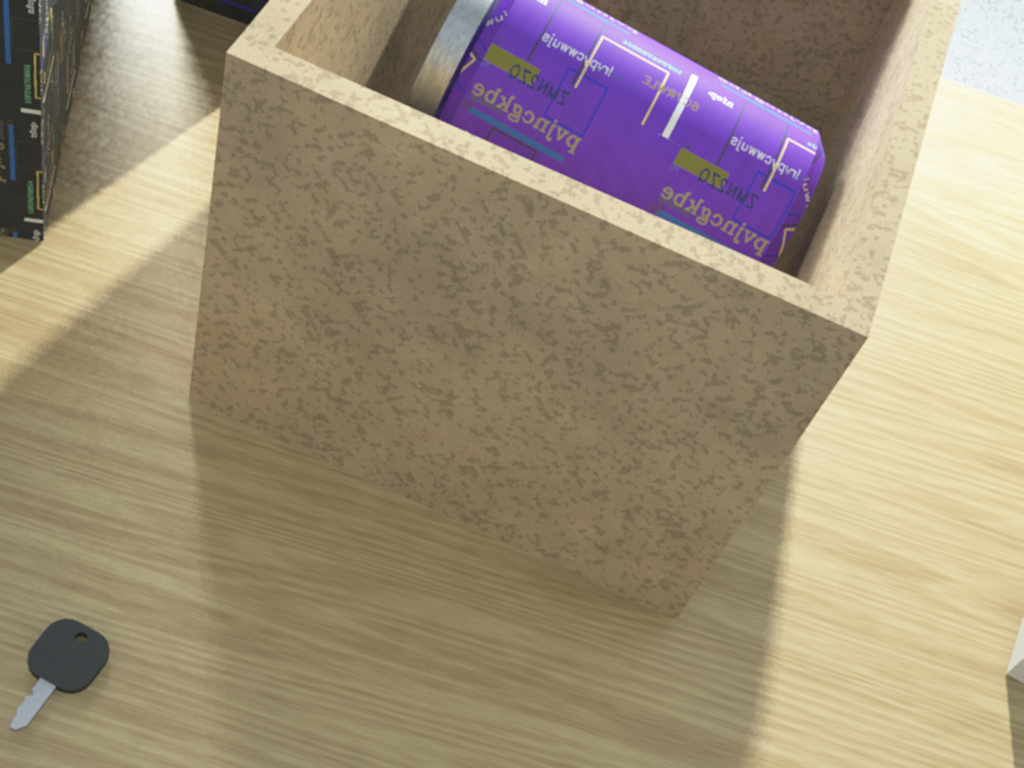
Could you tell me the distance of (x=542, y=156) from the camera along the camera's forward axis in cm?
52.7

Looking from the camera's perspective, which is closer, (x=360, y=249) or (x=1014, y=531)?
(x=360, y=249)

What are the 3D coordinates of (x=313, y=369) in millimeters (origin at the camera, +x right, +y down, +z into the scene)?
(-69, -5, 515)

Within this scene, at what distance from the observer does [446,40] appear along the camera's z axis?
20.48 inches

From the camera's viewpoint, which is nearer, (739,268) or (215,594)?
(739,268)

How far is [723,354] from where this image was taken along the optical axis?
17.33 inches

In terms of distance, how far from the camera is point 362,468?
54.8 cm

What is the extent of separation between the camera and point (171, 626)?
49.8cm

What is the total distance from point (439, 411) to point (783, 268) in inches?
7.41

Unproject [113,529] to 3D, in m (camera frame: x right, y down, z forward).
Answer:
(-0.139, 0.051, 0.515)

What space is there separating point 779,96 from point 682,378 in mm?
308

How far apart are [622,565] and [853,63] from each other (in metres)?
0.292

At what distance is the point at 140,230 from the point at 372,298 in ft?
0.536

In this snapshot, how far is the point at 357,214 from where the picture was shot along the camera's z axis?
0.452 metres

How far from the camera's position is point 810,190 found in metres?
0.530

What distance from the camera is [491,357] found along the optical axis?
0.478 metres

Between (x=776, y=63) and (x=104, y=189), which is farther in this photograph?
(x=776, y=63)
